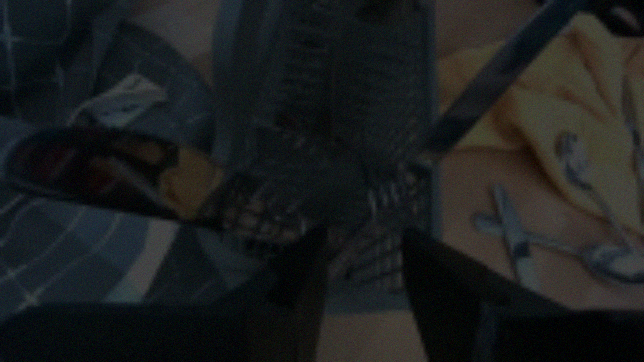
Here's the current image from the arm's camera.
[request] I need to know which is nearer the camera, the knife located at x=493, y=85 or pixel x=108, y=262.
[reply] the knife located at x=493, y=85
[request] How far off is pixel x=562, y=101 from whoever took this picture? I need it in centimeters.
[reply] Maybe 35.2 centimetres.
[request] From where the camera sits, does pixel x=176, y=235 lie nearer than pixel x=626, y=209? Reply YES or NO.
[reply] YES
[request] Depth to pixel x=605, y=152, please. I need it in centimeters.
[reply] Looks like 35.8 centimetres.
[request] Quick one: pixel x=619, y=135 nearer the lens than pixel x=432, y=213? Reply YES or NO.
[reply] NO
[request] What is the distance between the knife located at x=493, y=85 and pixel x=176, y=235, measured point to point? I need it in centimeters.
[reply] I get 17.9 centimetres.
